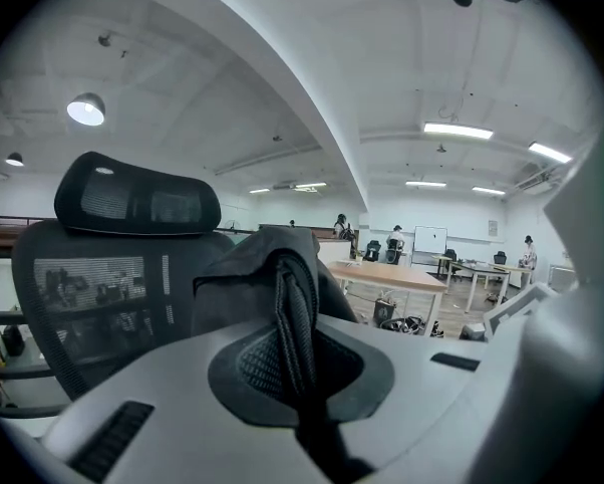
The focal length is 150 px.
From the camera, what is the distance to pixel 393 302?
1636 millimetres

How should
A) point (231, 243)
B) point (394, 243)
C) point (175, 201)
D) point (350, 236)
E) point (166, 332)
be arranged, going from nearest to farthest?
point (166, 332)
point (175, 201)
point (231, 243)
point (350, 236)
point (394, 243)

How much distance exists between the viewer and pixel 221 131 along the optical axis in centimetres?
290.5

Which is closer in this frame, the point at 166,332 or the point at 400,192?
the point at 166,332

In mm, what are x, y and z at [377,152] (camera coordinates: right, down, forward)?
(2001, -2327, 3403)

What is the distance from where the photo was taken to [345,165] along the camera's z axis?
6.953 feet

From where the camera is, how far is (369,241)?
534.0 centimetres

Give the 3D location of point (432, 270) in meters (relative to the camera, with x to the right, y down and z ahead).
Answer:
(4.487, 0.988, 4.293)

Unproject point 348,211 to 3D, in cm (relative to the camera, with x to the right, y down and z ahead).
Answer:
(175.3, -114.3, 551.4)

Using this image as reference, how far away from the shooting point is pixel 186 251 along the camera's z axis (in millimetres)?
309

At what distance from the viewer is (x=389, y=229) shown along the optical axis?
198.13 inches

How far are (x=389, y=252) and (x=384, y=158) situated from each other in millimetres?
2673

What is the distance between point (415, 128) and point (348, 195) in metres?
3.287

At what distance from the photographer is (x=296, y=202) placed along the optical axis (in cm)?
623.3

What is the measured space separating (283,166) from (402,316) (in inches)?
195.37

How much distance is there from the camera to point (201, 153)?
367.7 centimetres

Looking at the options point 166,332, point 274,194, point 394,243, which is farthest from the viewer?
point 274,194

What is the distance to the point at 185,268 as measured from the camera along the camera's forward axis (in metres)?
0.299

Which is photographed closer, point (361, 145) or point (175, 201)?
point (175, 201)

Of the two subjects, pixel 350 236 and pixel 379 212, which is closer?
pixel 350 236

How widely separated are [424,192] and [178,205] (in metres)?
6.377

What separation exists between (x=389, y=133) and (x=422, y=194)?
2.985m

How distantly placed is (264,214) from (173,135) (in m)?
4.520
